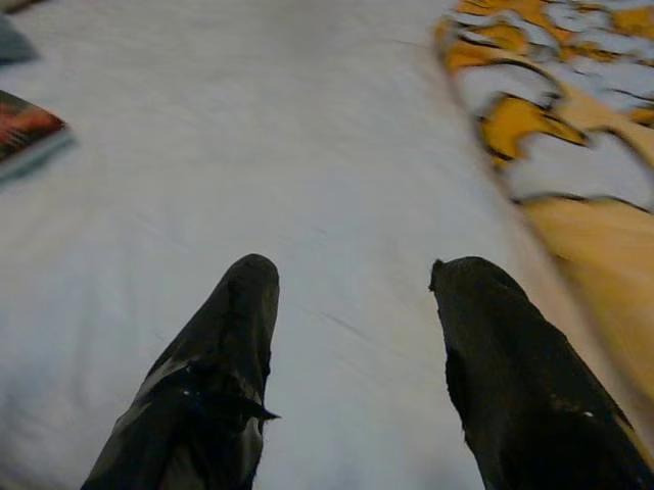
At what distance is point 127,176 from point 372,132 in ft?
0.782

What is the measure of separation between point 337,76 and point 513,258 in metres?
0.326

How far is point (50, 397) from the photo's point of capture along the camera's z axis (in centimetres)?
25.7

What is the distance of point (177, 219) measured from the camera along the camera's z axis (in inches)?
13.20

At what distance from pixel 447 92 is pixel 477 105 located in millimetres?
77

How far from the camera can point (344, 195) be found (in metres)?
0.352

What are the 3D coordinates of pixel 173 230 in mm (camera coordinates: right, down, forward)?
(-120, -10, 328)

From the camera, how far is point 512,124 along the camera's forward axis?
1.213 feet

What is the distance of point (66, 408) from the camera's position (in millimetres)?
252

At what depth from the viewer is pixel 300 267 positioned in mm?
300

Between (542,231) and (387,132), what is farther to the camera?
(387,132)

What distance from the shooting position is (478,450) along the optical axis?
0.077 metres

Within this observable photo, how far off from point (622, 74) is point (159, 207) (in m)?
0.535

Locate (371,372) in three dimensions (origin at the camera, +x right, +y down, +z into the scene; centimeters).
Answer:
(2.8, 7.7, 24.7)

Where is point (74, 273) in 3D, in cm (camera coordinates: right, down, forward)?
(-18.3, 2.2, 30.2)

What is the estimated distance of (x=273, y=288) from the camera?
9.9 centimetres

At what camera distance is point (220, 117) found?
0.443 meters

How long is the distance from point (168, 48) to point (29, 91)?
7.10 inches

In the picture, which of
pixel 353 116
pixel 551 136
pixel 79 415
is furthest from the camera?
pixel 353 116

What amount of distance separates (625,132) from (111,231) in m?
0.435

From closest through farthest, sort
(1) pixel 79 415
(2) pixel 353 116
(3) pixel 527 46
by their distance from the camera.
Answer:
(1) pixel 79 415
(2) pixel 353 116
(3) pixel 527 46

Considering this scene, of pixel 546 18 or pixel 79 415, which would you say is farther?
pixel 546 18
